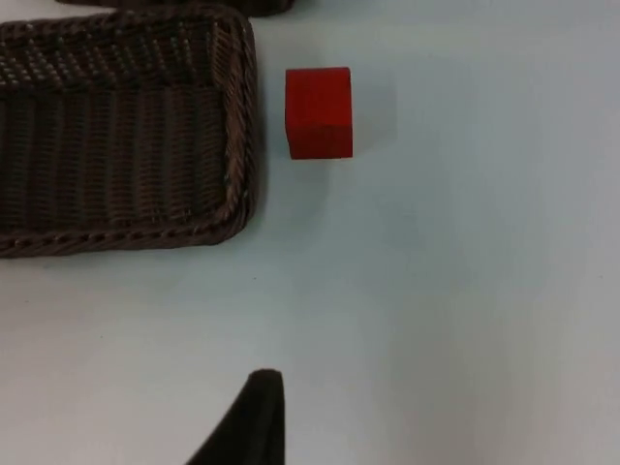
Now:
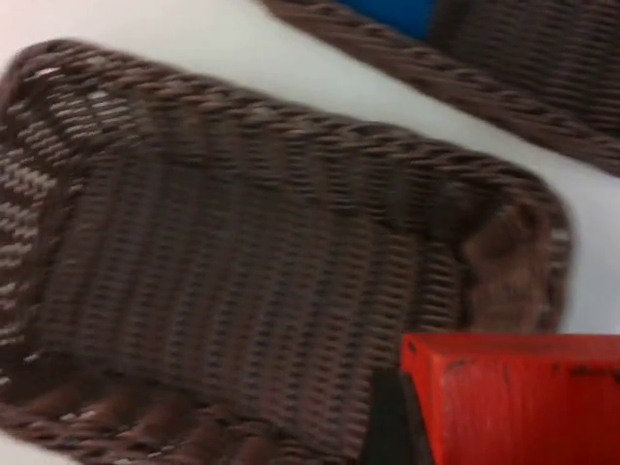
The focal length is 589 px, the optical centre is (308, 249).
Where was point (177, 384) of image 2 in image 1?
[50, 216]
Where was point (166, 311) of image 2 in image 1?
[29, 178]
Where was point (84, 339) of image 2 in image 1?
out of view
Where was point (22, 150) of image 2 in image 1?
out of view
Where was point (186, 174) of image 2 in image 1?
[18, 97]
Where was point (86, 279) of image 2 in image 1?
out of view
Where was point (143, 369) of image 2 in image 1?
[24, 216]
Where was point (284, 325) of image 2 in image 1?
[111, 156]
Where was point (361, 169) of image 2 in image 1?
[120, 37]
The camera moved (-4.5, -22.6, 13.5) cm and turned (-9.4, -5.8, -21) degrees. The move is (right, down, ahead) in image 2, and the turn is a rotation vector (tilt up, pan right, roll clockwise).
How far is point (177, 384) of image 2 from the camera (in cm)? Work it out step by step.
Same point in image 1: (50, 216)
Lens distortion: small
Corrected for the turn = (50, 216) rotated by (9.4, 5.8, 21) degrees = (156, 42)
Shift in y = 42 - 384 = -342 px
Pixels from centre = 42 - 249 = -207 px
Depth = (focal length * move down - pixels from centre * move ahead) / shift = (589 * (-22.6) - (-207) * 13.5) / (-342) = (-13311.4 - (-2794.5)) / (-342) = -10516.9 / (-342) = 30.8 cm
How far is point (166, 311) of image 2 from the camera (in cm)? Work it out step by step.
Same point in image 1: (29, 178)
Lens distortion: small
Corrected for the turn = (29, 178) rotated by (9.4, 5.8, 21) degrees = (148, -3)
Shift in y = -3 - 311 = -314 px
Pixels from centre = -3 - 249 = -252 px
Depth = (focal length * move down - pixels from centre * move ahead) / shift = (589 * (-22.6) - (-252) * 13.5) / (-314) = (-13311.4 - (-3402)) / (-314) = -9909.4 / (-314) = 31.6 cm
